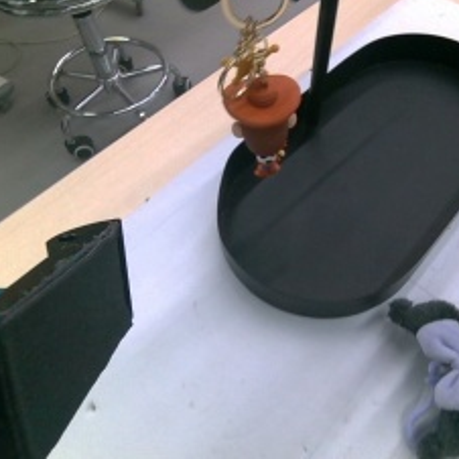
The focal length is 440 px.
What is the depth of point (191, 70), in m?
1.409
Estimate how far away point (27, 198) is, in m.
1.122
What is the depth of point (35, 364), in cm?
6.2
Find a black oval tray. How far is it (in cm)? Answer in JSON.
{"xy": [330, 228], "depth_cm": 32.4}
